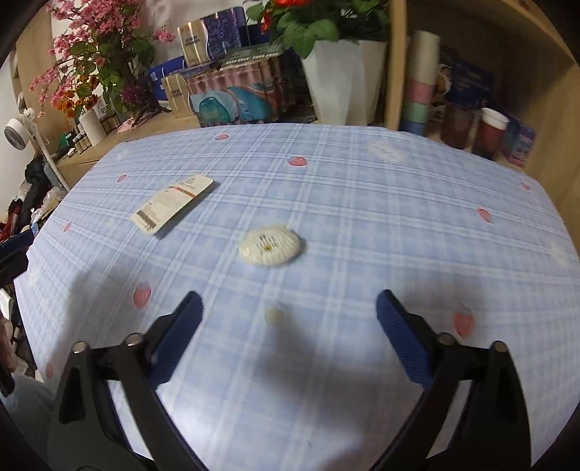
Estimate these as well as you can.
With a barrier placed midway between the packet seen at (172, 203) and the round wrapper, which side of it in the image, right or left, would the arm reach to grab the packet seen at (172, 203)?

left

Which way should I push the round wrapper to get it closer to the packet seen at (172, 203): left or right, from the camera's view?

left

